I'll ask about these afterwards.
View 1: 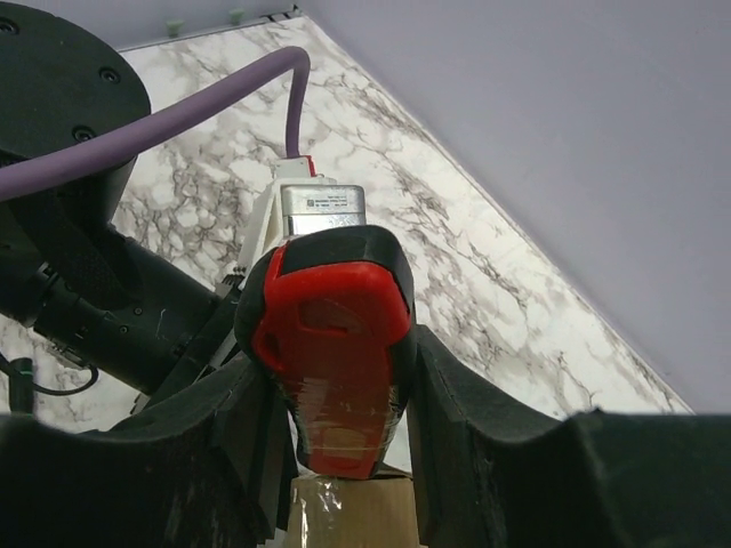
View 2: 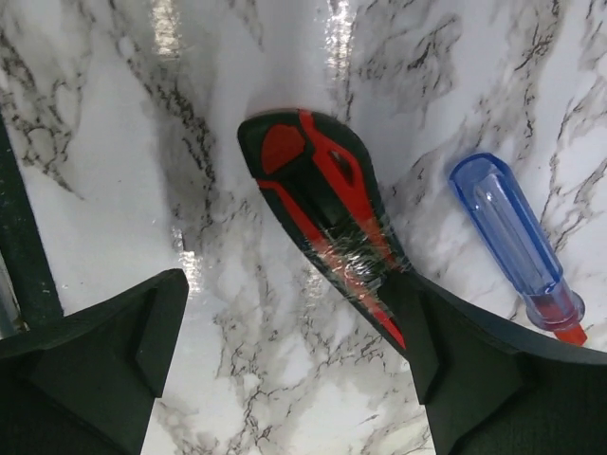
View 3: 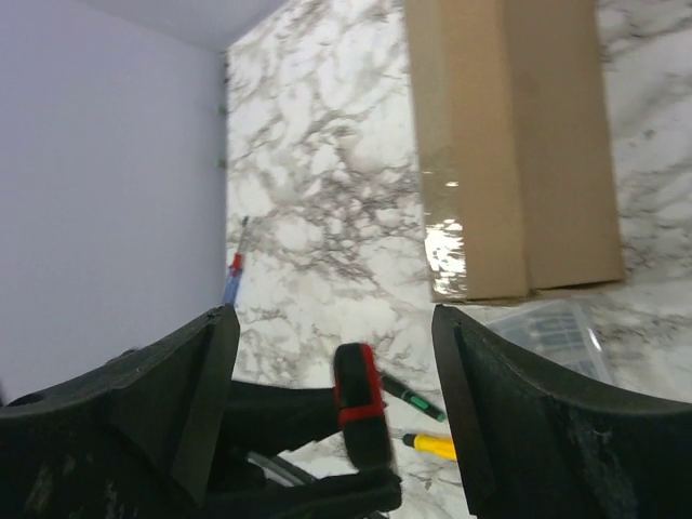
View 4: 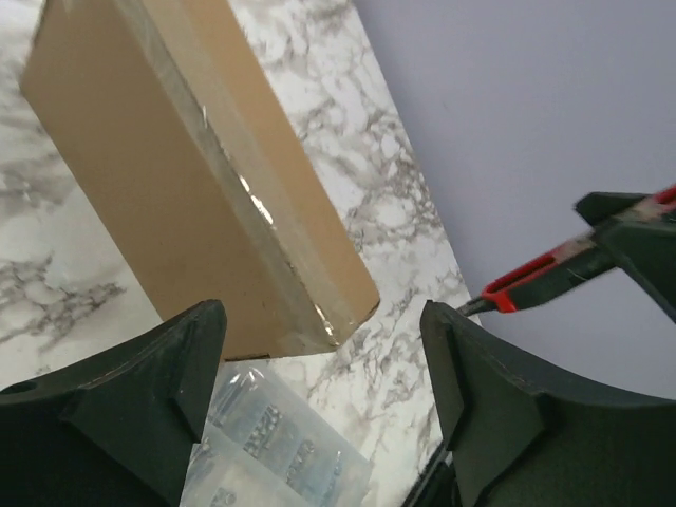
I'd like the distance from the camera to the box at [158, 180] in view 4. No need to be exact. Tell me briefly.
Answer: Approximately 262 mm.
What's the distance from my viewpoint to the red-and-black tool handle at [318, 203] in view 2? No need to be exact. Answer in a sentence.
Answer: Its depth is about 132 mm.
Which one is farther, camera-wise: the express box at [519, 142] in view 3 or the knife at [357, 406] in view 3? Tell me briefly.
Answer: Farther: the express box
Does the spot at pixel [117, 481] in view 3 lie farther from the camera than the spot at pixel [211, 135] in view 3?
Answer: No
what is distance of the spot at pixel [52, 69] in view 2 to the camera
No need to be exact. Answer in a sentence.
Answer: It's 120 mm away.
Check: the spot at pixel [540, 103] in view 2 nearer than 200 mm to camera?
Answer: Yes
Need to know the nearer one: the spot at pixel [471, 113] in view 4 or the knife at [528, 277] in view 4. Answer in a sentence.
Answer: The knife at [528, 277] in view 4 is closer to the camera.
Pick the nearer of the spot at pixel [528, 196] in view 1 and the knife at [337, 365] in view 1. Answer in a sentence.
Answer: The knife at [337, 365] in view 1 is nearer.
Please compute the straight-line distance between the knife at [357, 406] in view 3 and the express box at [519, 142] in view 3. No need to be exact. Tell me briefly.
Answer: Around 160 mm.
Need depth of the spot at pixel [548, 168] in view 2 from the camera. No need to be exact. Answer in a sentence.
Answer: I'd estimate 149 mm.
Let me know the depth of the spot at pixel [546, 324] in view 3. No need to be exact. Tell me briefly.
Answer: 373 mm or so.
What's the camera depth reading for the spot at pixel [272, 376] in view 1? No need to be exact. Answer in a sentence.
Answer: I'd estimate 98 mm.
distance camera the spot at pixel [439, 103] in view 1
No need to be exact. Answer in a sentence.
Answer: It's 618 mm away.
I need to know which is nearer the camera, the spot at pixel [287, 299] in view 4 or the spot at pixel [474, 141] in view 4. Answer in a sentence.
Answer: The closer one is the spot at pixel [287, 299] in view 4.
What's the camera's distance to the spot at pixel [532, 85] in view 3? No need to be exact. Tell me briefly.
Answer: Roughly 237 mm from the viewpoint.
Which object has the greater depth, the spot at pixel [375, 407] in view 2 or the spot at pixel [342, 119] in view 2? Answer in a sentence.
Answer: The spot at pixel [375, 407] in view 2 is further.
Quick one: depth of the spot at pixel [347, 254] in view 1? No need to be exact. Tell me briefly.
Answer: Depth: 77 mm.
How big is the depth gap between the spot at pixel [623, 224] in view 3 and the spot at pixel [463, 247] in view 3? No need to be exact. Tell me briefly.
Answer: 103 mm, approximately.
